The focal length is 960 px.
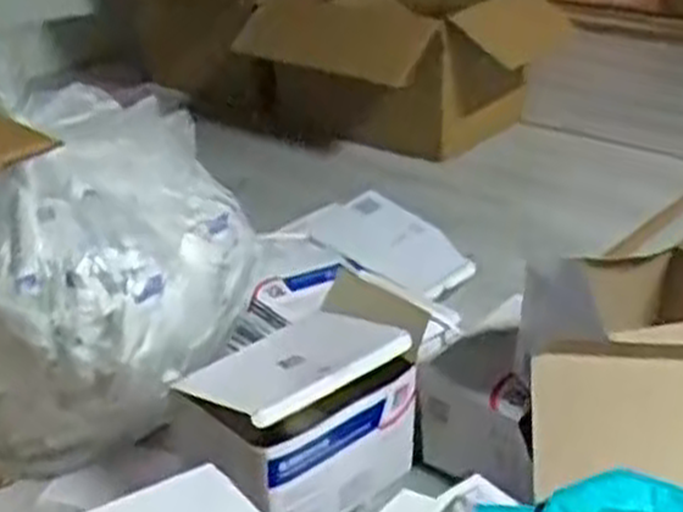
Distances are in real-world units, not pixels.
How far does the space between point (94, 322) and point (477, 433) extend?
548 mm

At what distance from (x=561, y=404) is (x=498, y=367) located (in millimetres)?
604

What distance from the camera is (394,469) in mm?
1176

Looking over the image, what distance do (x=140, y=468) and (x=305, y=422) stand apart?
0.321 m

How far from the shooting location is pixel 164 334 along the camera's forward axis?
1204 mm

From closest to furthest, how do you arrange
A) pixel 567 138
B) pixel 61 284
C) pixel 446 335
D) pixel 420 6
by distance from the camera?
1. pixel 61 284
2. pixel 446 335
3. pixel 567 138
4. pixel 420 6

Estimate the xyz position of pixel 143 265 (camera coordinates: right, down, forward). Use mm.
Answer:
(-242, 11, 1166)

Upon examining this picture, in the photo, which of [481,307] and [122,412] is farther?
[481,307]

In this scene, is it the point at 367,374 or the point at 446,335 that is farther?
the point at 446,335

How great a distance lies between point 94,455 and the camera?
129.4 cm

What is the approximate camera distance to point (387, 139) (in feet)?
7.310

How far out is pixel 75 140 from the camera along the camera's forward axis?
50.52 inches

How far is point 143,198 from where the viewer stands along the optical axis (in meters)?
1.269

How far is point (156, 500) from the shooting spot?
3.063 feet

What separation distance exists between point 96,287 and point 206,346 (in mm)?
174

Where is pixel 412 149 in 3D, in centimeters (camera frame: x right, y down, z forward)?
(16.2, -24.3, 218.8)

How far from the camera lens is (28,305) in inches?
44.15

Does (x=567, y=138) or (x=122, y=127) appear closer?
(x=122, y=127)

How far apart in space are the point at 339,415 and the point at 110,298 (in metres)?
0.309

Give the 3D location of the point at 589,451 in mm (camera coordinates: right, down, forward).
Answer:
(216, 170, 839)

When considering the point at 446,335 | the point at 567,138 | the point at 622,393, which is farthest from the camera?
the point at 567,138

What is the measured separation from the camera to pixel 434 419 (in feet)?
4.402

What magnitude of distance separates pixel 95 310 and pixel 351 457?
354mm
